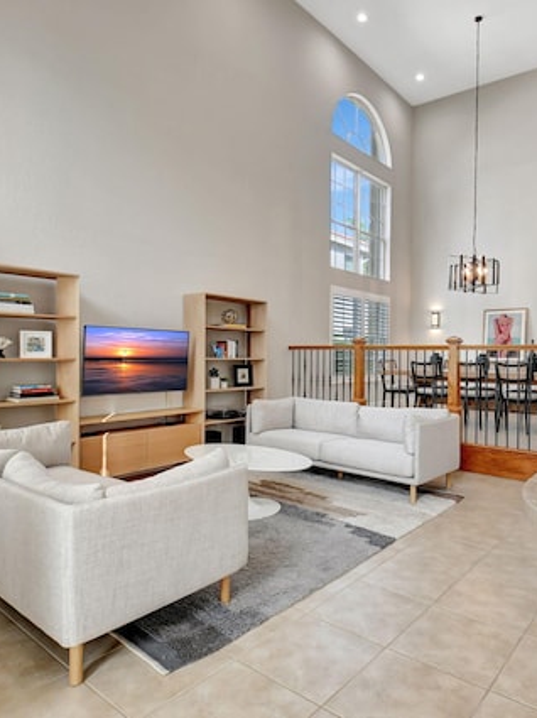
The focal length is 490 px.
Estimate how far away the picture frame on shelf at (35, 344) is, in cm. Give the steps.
Edge pixels: (18, 344), (53, 344)
Physical size: about 30.2 cm
Size in pixels = 53 - 18 = 35 px
Depth = focal length * physical size / size in pixels = 490 * 30.2 / 35 = 422.8 cm
